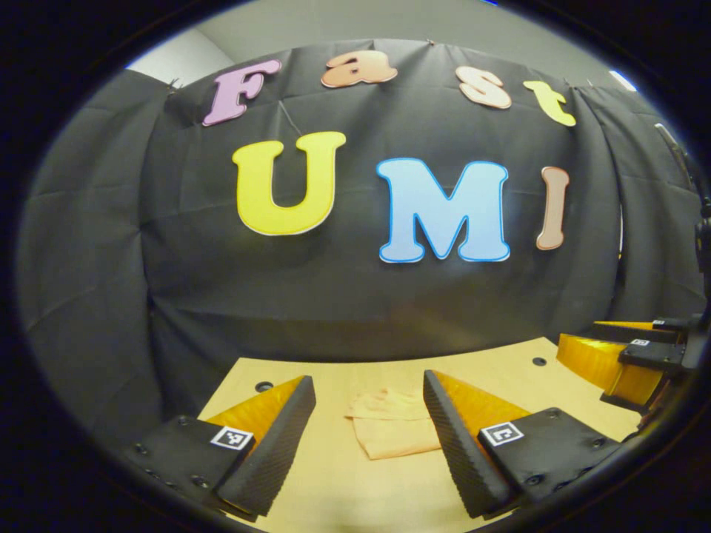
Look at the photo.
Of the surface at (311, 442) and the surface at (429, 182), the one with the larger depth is the surface at (429, 182).
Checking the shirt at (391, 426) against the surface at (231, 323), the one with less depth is the shirt at (391, 426).
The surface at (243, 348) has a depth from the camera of 73.0 cm.
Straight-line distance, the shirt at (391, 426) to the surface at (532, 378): 48.7 cm.
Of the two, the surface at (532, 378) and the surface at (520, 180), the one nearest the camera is the surface at (532, 378).
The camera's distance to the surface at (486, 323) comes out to 72.8 cm.
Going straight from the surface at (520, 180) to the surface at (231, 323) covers 115.8 cm.
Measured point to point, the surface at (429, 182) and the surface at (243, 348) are 87.6 cm apart.
